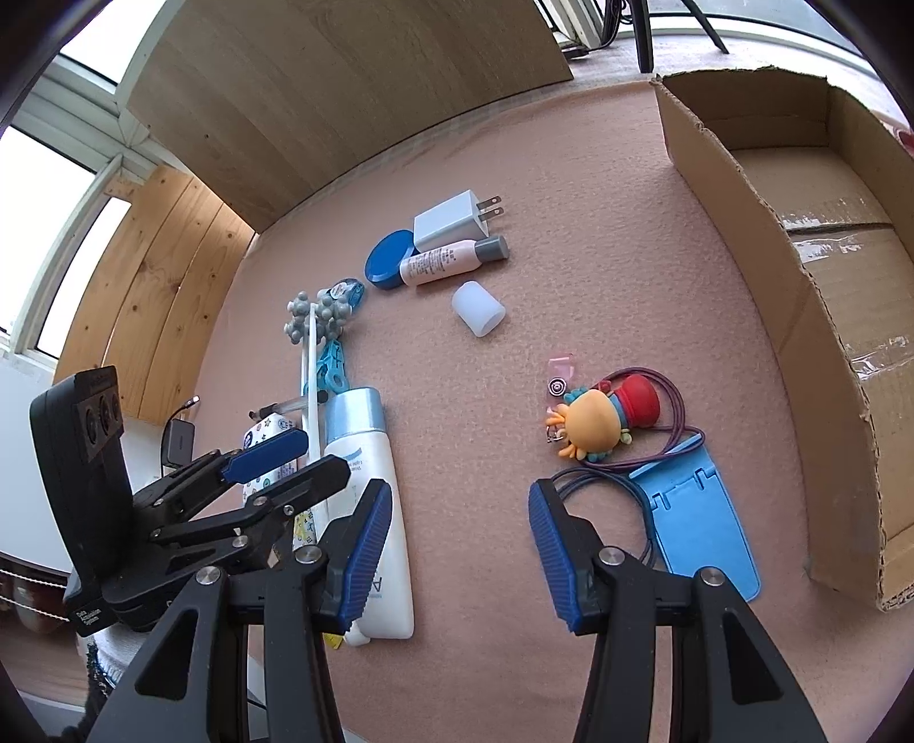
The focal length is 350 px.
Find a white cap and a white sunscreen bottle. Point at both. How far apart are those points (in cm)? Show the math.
White cap: pixel (477, 308), depth ≈ 18.8 cm
White sunscreen bottle: pixel (353, 416), depth ≈ 19.3 cm
Difference across the image ≈ 9.2 cm
Depth difference = 19.3 - 18.8 = 0.5 cm
Distance = √(difference across the image² + depth difference²) = √(9.2² + 0.5²) = 9.2 cm
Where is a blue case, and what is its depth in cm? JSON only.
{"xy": [700, 530], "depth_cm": 10.8}
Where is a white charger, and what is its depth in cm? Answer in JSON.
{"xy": [458, 218], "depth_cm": 20.4}
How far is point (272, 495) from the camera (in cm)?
14.1
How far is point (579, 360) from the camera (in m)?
0.162
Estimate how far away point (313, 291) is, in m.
0.312
